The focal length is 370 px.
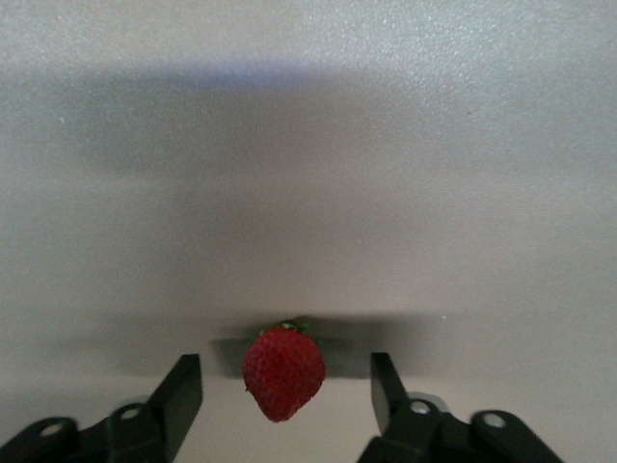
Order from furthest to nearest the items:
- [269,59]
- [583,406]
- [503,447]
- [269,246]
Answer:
[583,406] > [269,246] > [269,59] > [503,447]

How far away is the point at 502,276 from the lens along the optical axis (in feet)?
0.454

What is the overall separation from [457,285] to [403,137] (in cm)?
6.0

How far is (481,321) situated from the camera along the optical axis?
14.6 centimetres

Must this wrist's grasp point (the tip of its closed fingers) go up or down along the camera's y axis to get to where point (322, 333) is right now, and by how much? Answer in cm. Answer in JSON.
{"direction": "up", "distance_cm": 1.9}

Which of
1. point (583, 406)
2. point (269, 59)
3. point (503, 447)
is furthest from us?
point (583, 406)

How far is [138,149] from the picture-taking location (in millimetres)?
125

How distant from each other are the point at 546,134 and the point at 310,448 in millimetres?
164

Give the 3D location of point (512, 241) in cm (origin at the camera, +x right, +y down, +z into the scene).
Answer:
(7.2, 0.3, 13.3)

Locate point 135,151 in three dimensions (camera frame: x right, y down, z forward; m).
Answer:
(-0.059, -0.027, 0.126)

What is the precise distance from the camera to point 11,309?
0.152 metres

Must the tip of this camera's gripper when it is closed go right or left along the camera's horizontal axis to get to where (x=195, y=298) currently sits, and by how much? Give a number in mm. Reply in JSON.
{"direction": "left", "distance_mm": 35}

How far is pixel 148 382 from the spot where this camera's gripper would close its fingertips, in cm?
6.1

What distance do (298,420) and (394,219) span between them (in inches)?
4.10

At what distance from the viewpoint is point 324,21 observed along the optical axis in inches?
4.29

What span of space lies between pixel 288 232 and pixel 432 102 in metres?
0.064

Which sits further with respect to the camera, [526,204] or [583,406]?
[583,406]

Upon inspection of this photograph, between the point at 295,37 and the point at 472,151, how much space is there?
6.7 cm

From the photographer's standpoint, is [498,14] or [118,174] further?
[118,174]

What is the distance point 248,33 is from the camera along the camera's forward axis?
0.364 ft

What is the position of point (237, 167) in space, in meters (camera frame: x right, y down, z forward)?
(-0.025, -0.022, 0.126)

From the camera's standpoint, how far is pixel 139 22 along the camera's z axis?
111 millimetres

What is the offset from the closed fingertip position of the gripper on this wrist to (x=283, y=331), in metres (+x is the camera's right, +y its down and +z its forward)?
(0.000, -0.022, -0.020)

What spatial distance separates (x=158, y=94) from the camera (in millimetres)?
118

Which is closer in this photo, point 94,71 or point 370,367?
point 94,71

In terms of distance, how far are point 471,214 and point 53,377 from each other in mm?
189

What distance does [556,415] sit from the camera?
16.3 cm
